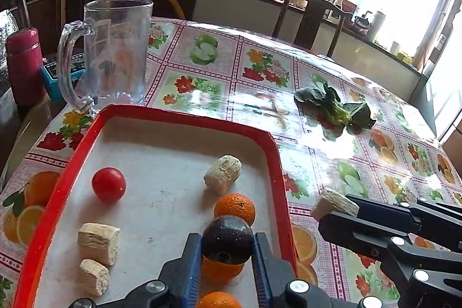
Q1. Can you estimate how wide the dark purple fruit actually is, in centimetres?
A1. It measures about 2.5 cm.

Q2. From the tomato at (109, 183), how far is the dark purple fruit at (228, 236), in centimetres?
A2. It's about 13.0 cm.

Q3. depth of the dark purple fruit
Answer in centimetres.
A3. The depth is 11.6 cm.

